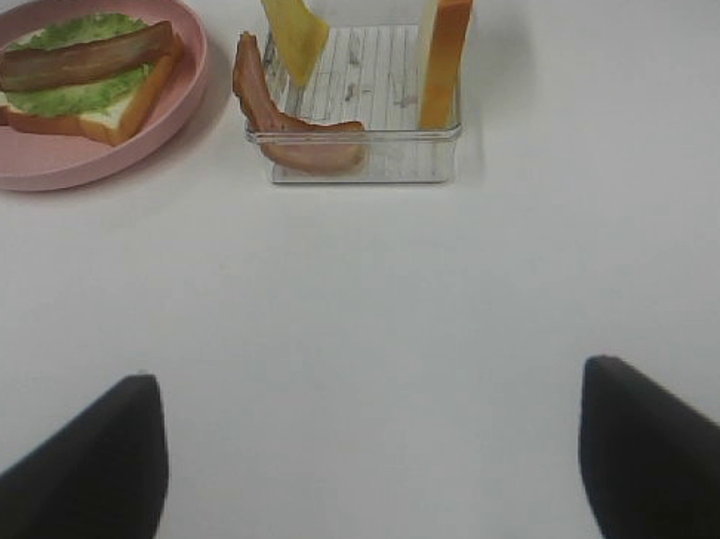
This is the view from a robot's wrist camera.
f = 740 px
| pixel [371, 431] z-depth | 374 mm |
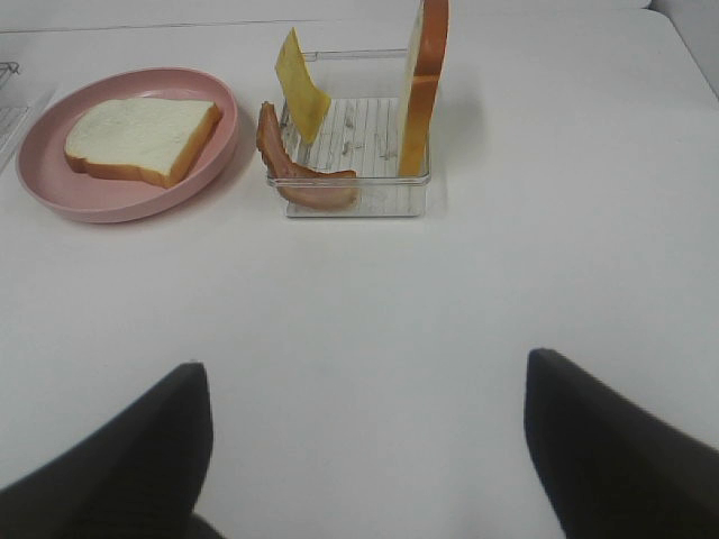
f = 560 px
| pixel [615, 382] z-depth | 368 mm |
